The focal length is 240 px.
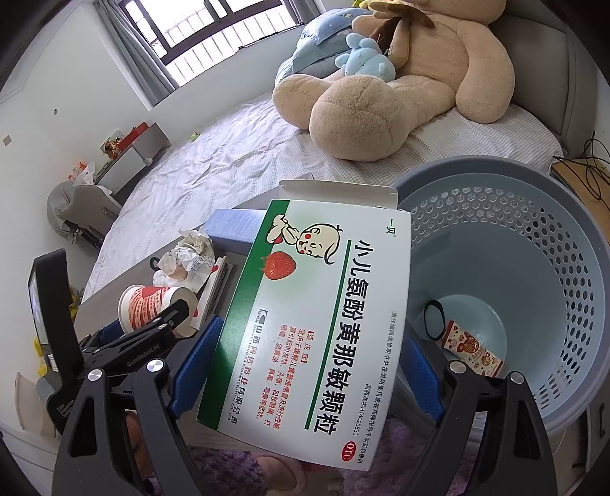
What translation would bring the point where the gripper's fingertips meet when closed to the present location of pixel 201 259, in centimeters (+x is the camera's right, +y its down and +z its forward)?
(-11.9, -3.8, 11.6)

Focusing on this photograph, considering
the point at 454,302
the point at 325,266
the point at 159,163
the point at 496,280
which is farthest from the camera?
the point at 159,163

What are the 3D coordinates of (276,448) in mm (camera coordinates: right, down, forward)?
(-12, 75, 71)

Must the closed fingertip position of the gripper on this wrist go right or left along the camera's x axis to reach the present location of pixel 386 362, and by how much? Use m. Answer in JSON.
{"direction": "right", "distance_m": 0.030}

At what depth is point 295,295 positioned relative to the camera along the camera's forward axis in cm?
10.2

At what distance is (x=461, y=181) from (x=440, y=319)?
0.240 metres

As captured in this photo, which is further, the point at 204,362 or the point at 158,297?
the point at 158,297

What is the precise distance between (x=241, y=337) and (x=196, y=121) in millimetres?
1856

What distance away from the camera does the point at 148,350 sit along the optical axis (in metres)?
0.127

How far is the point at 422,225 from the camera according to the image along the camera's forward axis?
243 millimetres

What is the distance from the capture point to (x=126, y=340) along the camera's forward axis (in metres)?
0.123

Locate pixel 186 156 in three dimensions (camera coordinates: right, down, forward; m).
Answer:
(-0.641, -0.555, 1.045)

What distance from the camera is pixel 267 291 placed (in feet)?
0.343

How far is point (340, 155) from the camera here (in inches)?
16.82

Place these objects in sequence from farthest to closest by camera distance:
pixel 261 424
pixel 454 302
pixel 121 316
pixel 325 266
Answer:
pixel 454 302 > pixel 121 316 > pixel 325 266 > pixel 261 424

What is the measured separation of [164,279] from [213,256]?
0.279ft

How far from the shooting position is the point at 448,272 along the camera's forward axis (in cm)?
30.8

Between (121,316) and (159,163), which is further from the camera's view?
(159,163)

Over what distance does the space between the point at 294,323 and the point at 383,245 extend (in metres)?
0.054

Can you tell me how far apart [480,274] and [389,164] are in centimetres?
27.8

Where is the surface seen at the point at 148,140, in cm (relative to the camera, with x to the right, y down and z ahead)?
(-110.5, -84.0, 119.9)

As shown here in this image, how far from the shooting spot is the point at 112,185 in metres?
1.193

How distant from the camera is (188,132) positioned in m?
1.438

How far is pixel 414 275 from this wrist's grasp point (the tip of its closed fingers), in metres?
0.215

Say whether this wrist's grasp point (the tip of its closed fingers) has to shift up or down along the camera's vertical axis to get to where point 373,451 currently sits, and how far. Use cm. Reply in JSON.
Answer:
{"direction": "down", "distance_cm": 3.7}

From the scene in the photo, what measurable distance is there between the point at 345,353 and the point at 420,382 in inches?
1.30

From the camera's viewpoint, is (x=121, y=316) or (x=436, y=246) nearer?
(x=121, y=316)
